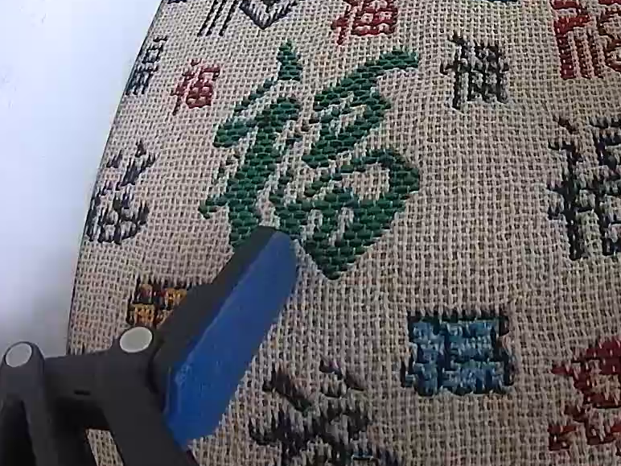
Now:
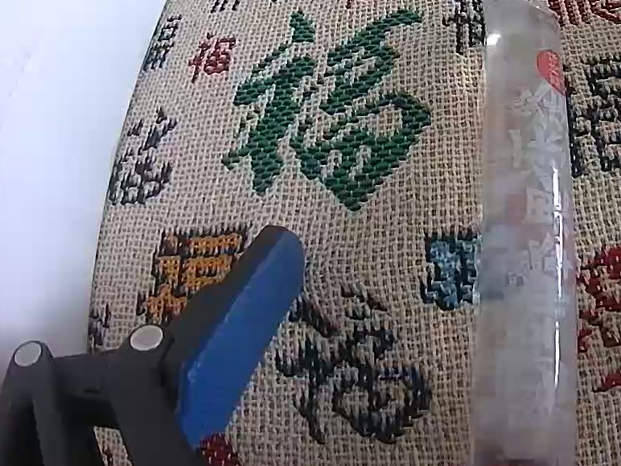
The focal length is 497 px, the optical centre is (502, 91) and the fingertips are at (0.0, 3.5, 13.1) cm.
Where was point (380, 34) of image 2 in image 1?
[372, 78]
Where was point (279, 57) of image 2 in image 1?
[263, 96]
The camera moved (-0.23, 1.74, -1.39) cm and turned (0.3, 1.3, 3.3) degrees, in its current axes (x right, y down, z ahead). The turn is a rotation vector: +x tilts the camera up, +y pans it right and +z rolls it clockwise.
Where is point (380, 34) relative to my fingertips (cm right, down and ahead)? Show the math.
In image 1: (372, 78)
Lens distortion: small
With the camera's turn undone = (372, 78) rotated by (-0.3, -1.3, -3.3) degrees = (359, 88)
Disparity in y = 88 − 34 = 54 px
Pixels from centre = 88 − 91 = -3 px
Depth = (focal length × move down − pixels from centre × move ahead) ÷ disparity = (497 × 1.74 − (-3) × (-1.39)) ÷ 54 = (864.78 − 4.17) ÷ 54 = 860.61 ÷ 54 = 15.9 cm
Right of the camera = (x − centre x) × depth ÷ focal length = (380 − 502) × 15.9 ÷ 497 = -3.9 cm
Down from the camera = (y − centre y) × depth ÷ focal length = (34 − 91) × 15.9 ÷ 497 = -1.8 cm
From the fingertips = (right, down, depth) − fingertips = (-3.9, -1.8, 15.9) − (0.0, 3.5, 13.1) = (-3.9, -5.3, 2.8) cm
Between the fingers? no
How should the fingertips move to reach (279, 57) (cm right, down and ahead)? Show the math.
In image 1: (263, 96)
Lens distortion: too large to triangulate
Depth ≈ 15.0 cm
Right of the camera ≈ -7.3 cm
Down from the camera ≈ -1.1 cm
From the fingertips = (right, down, depth) − fingertips = (-7.3, -1.1, 15.0) − (0.0, 3.5, 13.1) = (-7.3, -4.6, 1.9) cm
Between the fingers? no
